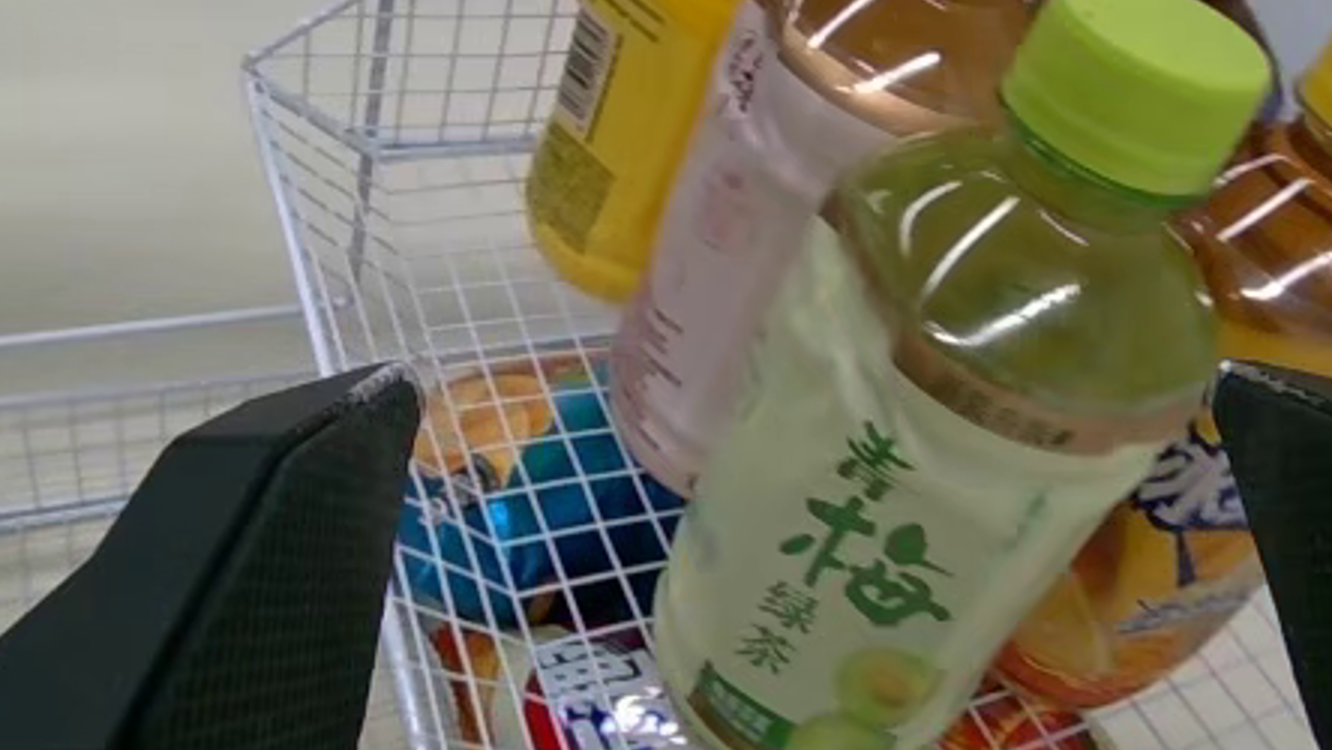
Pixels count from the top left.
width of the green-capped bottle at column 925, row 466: 2 inches
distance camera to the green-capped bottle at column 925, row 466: 6 inches
